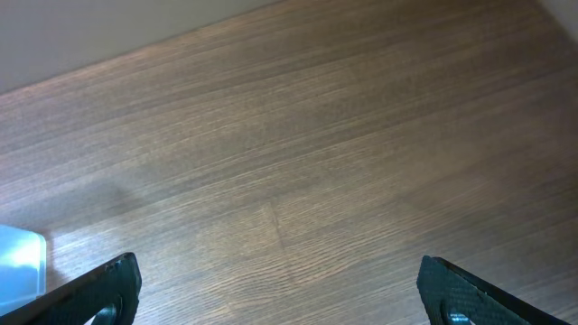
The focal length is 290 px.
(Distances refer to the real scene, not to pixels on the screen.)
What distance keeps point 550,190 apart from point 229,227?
381 millimetres

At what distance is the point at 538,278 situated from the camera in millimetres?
313

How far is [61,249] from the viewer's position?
0.33 meters

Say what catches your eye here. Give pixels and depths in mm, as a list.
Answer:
- container (19, 265): 304 mm

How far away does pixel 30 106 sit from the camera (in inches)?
15.77

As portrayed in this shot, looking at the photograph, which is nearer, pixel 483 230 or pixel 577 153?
pixel 483 230

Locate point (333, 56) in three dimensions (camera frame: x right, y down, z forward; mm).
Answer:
(67, -149, 416)

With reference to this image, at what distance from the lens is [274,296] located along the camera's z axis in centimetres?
31.3

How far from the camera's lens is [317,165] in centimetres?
36.1

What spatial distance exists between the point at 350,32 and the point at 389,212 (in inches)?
10.50

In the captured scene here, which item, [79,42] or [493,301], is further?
[79,42]

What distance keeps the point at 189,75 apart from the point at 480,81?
40.1cm

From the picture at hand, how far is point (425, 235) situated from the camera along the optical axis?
0.33m

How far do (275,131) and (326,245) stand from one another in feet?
0.50

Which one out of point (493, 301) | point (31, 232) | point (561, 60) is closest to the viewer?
point (493, 301)

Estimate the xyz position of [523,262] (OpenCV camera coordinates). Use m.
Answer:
(0.260, 0.111, 0.318)

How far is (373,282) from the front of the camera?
0.32m

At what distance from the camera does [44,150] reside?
37.8cm
